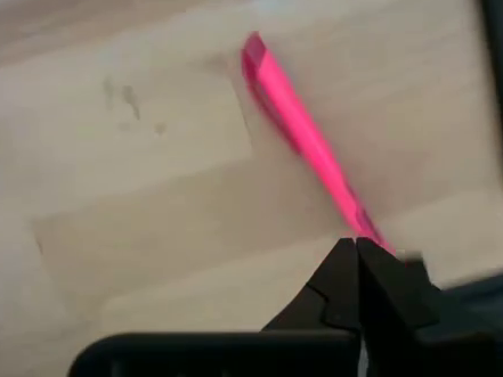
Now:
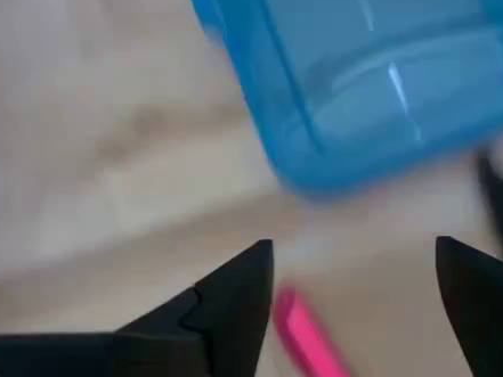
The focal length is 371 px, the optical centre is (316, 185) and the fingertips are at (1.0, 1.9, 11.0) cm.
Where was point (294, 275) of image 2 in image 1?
[260, 29]
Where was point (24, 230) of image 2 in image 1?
out of view
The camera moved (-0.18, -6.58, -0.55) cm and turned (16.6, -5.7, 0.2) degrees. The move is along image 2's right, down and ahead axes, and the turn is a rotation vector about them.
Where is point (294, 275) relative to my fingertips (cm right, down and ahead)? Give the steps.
Match in image 1: (260, 29)
Lens distortion: small
Without the rotation = (260, 29) rotated by (-16.6, 5.7, -0.2) degrees = (300, 146)
Disparity in y = 146 - 275 = -129 px
Pixels from centre = 146 - 185 = -39 px
Depth = (focal length × move down - pixels from centre × move ahead) / disparity = (371 × (-6.58) - (-39) × (-0.55)) / (-129) = (-2441.18 - 21.45) / (-129) = -2462.63 / (-129) = 19.1 cm
Right of the camera = (x - centre x) × depth / focal length = (294 - 316) × 19.1 / 371 = -1.1 cm
Down from the camera = (y - centre y) × depth / focal length = (275 - 185) × 19.1 / 371 = 4.6 cm
Offset = (right, down, depth) - fingertips = (-1.1, 4.6, 19.1) - (1.0, 1.9, 11.0) = (-2.1, 2.7, 8.1) cm
Between the fingers? no
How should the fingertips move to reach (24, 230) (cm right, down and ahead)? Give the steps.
Match in image 1: out of view, so can't triangulate
Depth by eye ≈ 20.2 cm
Right of the camera ≈ -16.2 cm
Down from the camera ≈ 2.5 cm
Offset = (right, down, depth) - fingertips = (-16.2, 2.5, 20.2) - (1.0, 1.9, 11.0) = (-17.2, 0.6, 9.2) cm
Between the fingers? no
